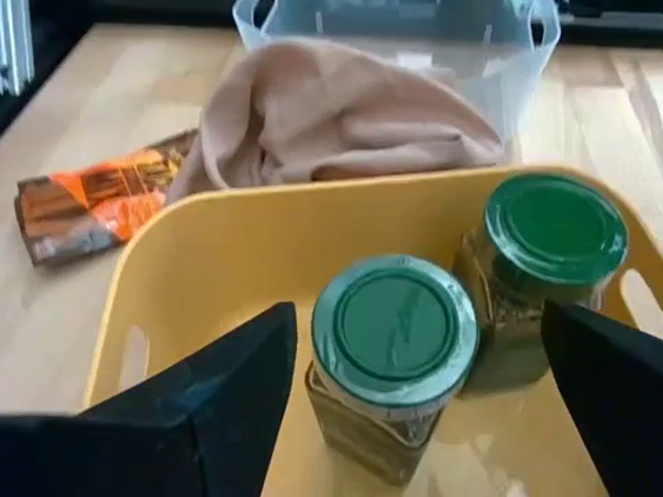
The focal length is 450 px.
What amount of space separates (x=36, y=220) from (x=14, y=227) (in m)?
0.036

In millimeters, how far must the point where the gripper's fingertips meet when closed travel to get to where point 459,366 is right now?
16

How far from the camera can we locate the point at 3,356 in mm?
238

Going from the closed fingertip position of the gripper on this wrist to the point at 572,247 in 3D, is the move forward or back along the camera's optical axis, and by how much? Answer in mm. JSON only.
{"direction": "forward", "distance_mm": 19}

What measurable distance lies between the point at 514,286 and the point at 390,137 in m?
0.125

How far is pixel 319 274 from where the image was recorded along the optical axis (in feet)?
0.725

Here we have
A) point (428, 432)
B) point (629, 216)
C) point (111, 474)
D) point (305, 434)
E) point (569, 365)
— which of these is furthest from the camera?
point (305, 434)

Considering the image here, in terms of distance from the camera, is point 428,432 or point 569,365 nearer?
point 569,365

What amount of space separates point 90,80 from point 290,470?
34.4 cm

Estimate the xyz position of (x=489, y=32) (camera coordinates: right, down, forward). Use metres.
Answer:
(0.140, -0.190, 0.380)

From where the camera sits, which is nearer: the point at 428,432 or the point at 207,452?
the point at 207,452

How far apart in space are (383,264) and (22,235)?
0.226 meters

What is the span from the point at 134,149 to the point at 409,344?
28.0 centimetres

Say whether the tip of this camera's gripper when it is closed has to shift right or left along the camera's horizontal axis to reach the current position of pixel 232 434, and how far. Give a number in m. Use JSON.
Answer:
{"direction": "left", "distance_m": 0.037}

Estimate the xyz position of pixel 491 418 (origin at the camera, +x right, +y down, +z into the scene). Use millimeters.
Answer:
(74, 79, 201)

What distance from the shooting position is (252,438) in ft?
0.267

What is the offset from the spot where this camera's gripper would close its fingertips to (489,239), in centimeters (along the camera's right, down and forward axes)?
(2.8, -2.2, 2.6)

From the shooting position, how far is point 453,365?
4.30 inches

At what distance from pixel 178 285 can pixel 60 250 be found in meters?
0.107

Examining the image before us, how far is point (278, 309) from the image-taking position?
101 mm

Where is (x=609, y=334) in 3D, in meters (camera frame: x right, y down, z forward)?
(0.052, 0.016, 0.079)

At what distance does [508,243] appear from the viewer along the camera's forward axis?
0.425ft

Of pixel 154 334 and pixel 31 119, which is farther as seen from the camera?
pixel 31 119

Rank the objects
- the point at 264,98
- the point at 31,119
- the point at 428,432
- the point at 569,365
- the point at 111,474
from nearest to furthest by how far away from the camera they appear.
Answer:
the point at 111,474 → the point at 569,365 → the point at 428,432 → the point at 264,98 → the point at 31,119

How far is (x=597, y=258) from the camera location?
124 millimetres

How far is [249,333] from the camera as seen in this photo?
8.8 cm

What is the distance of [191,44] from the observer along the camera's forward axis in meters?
0.405
